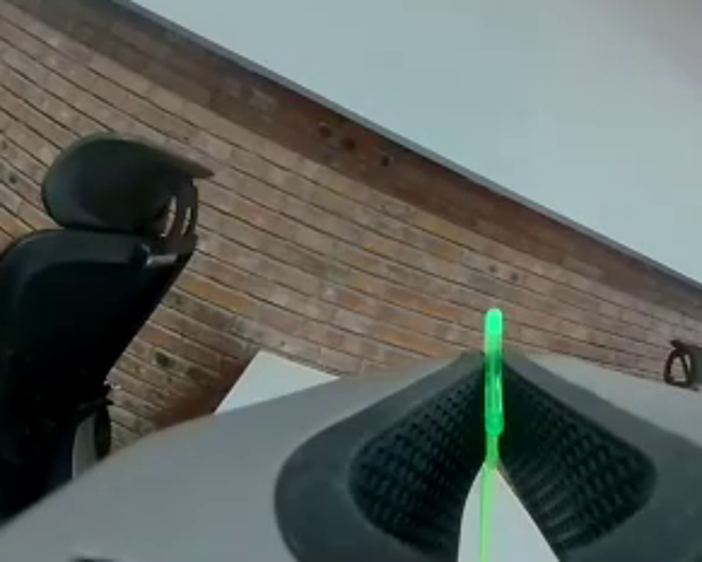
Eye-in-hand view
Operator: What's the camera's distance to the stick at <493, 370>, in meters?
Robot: approx. 0.106 m
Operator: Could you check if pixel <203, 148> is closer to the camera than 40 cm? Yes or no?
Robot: no
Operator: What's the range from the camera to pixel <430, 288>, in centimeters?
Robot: approx. 113.1 cm
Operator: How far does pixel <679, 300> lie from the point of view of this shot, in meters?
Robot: approx. 1.237 m
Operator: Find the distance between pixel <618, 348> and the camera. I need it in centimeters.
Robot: approx. 123.8 cm
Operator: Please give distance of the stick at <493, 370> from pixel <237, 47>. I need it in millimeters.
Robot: approx. 1027 mm
